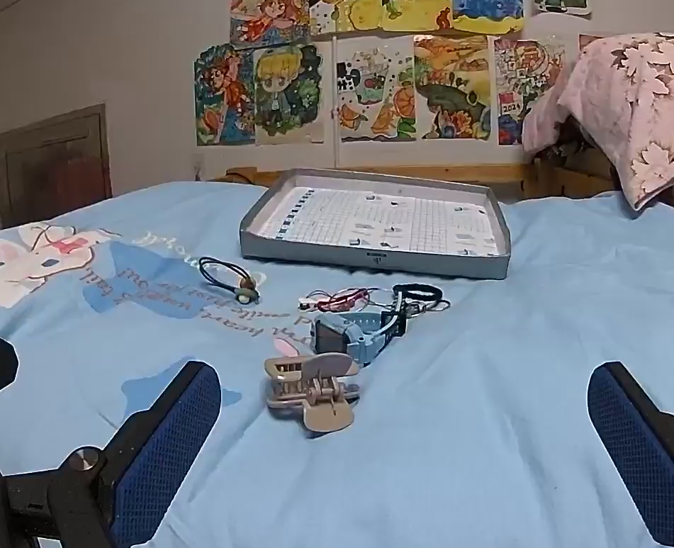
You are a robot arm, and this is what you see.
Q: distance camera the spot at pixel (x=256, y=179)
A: 149 cm.
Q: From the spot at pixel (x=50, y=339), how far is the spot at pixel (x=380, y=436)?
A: 30 cm.
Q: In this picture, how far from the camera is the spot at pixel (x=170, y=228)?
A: 59 cm.
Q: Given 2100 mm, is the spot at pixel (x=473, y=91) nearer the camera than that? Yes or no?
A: Yes.
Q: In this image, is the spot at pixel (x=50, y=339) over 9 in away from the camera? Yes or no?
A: Yes.
